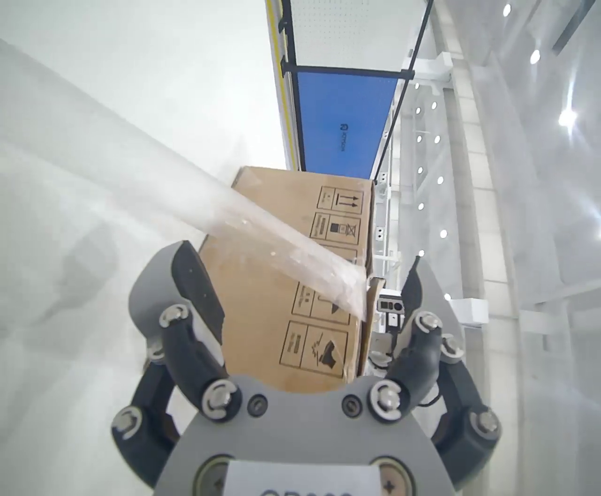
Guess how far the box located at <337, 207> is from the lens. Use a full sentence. The box located at <337, 207> lies at roughly 23.9 cm from the camera.
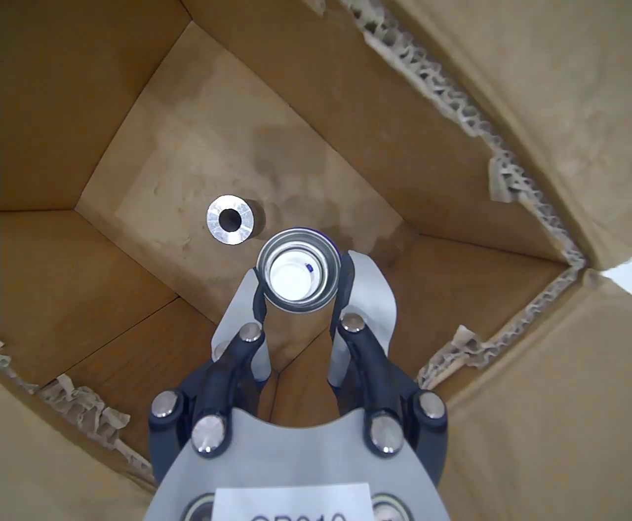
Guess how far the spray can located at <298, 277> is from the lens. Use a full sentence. The spray can located at <298, 277> lies at roughly 10.5 cm from the camera.
